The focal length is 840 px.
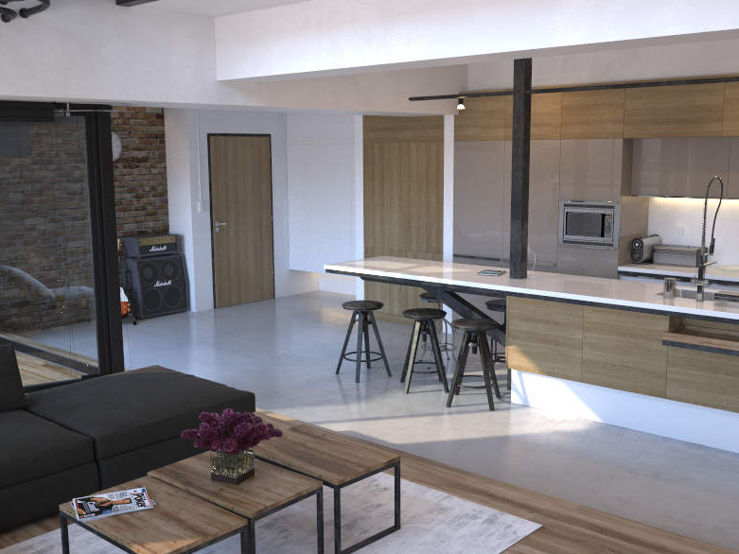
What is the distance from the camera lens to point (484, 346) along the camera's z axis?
6.24 metres

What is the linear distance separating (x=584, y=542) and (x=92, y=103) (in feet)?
14.5

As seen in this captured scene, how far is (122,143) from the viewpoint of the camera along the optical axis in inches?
380

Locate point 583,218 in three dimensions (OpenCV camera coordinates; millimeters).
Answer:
(1942, -528, 7654)

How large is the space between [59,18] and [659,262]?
210 inches

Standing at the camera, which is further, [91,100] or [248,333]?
[248,333]

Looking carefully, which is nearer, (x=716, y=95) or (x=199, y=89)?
(x=199, y=89)

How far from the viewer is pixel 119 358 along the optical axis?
6.35 meters

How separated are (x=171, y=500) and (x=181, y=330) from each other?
234 inches

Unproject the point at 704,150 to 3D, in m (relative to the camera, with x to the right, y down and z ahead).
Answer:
(2.80, -1.06, 7.06)

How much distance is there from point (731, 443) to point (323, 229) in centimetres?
630

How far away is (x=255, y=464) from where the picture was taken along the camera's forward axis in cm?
364

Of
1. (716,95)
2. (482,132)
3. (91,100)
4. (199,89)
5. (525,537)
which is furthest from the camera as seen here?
(482,132)

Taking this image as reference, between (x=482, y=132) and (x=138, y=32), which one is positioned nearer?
(x=138, y=32)

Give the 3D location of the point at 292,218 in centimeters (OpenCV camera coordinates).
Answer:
(-101, -76, 1101)

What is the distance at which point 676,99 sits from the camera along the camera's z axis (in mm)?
6975

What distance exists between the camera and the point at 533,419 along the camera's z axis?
19.7 ft

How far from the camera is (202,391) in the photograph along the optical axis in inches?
184

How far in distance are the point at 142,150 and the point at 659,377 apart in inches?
263

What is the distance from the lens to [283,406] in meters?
6.33

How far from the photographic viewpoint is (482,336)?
6.24 m

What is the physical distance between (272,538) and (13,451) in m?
1.25

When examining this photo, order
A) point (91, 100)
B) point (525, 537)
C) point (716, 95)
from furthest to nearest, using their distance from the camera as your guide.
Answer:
point (716, 95)
point (91, 100)
point (525, 537)
